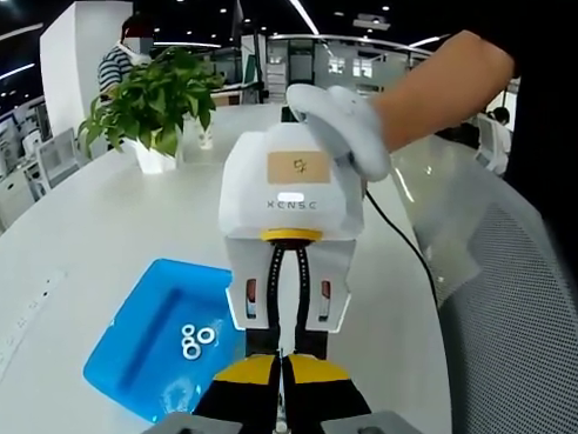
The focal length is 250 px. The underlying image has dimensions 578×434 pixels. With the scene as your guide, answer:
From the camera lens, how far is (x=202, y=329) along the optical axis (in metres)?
0.235

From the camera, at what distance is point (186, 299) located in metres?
0.272

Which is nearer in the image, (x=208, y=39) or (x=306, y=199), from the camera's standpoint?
(x=306, y=199)

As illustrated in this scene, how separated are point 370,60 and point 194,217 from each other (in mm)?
6277

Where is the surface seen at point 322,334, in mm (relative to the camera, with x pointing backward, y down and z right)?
(-150, 77, 23)

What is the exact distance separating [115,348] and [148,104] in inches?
18.67

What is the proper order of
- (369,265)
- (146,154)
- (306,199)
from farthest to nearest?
(146,154)
(369,265)
(306,199)

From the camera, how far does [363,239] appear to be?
0.374m

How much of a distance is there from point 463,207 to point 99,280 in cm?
57.9

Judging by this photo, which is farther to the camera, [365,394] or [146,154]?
[146,154]

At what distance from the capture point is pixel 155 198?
1.631 feet

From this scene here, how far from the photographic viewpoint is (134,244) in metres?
0.365

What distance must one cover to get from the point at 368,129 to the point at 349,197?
0.102 ft

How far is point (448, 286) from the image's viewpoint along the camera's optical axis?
0.311 metres

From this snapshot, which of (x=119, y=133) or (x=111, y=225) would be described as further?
(x=119, y=133)

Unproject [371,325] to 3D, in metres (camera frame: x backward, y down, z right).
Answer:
(-0.246, 0.118, 0.094)

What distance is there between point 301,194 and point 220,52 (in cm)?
660.9

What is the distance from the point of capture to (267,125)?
1021mm

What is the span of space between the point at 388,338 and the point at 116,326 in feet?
0.940

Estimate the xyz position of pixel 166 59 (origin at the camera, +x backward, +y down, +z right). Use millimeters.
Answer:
(-481, -411, -301)

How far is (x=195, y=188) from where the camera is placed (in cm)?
52.7

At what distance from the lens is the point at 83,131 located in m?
0.431

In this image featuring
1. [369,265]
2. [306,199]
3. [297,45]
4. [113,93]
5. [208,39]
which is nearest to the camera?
[306,199]
